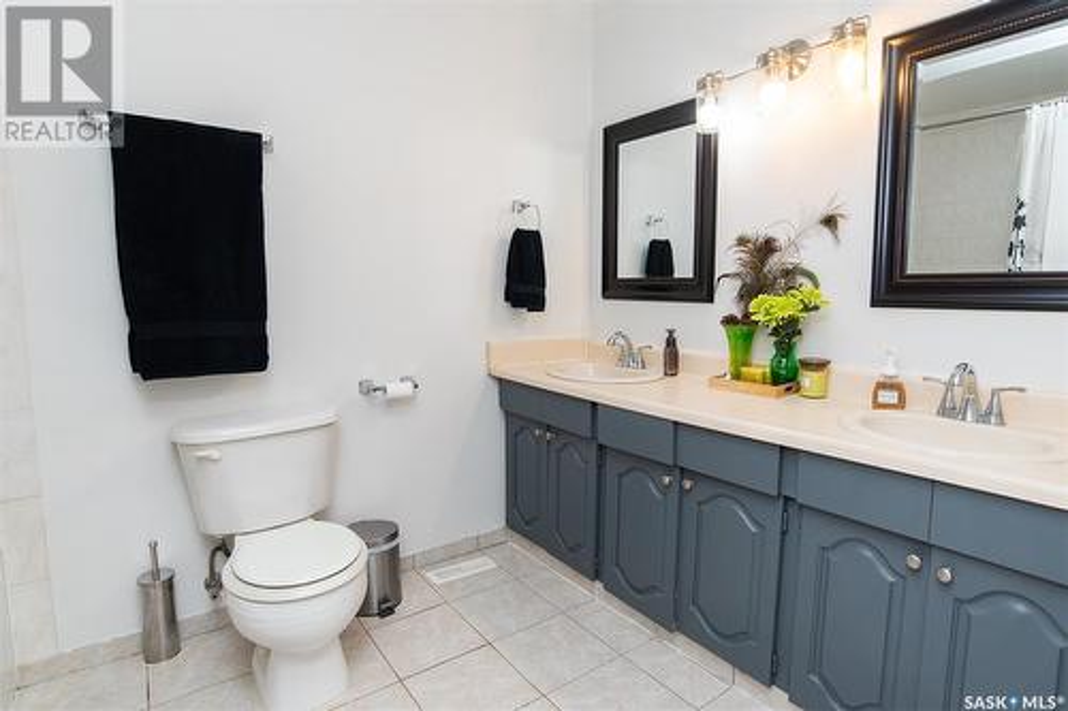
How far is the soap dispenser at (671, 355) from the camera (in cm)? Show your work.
Opposite edges: (671, 328), (671, 376)
True span ≈ 19.1 cm
Span in pixels = 376 − 328 = 48 px
Focal length ≈ 570 px
Distance = focal length × true span ÷ span in pixels = 570 × 19.1 ÷ 48 = 226.8 cm
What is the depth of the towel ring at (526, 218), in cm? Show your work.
Opposite edges: (525, 200), (525, 230)
True span ≈ 13.0 cm
Span in pixels = 230 − 200 = 30 px
Distance = focal length × true span ÷ span in pixels = 570 × 13.0 ÷ 30 = 247.0 cm
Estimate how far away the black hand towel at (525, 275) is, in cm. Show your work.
Opposite edges: (527, 228), (524, 310)
True span ≈ 34.6 cm
Span in pixels = √((527 − 524)² + (310 − 228)²) = 82 px
Distance = focal length × true span ÷ span in pixels = 570 × 34.6 ÷ 82 = 240.5 cm
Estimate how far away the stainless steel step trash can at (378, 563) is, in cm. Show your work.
Opposite edges: (373, 519), (384, 617)
True span ≈ 35.1 cm
Span in pixels = √((384 − 373)² + (617 − 519)²) = 99 px
Distance = focal length × true span ÷ span in pixels = 570 × 35.1 ÷ 99 = 202.1 cm
